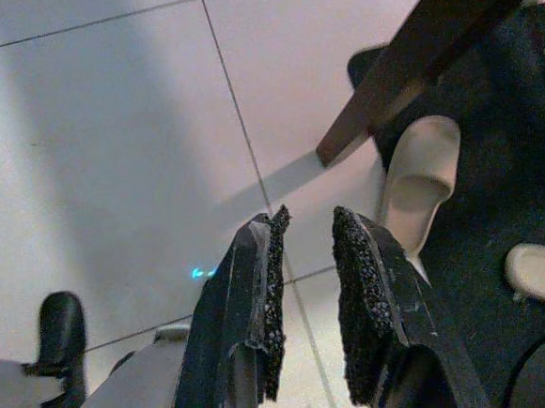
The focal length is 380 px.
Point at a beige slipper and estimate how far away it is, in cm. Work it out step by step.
Position in the image: (422, 188)
Edges: (387, 177), (450, 196)
Apparent size = √((450 - 387)² + (196 - 177)²) = 66 px
True size ≈ 10.6 cm
Distance = focal length · true size / apparent size = 380 · 10.6 / 66 = 61.0 cm
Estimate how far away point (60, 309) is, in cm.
63.3
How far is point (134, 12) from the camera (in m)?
0.74
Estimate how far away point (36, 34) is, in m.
0.72
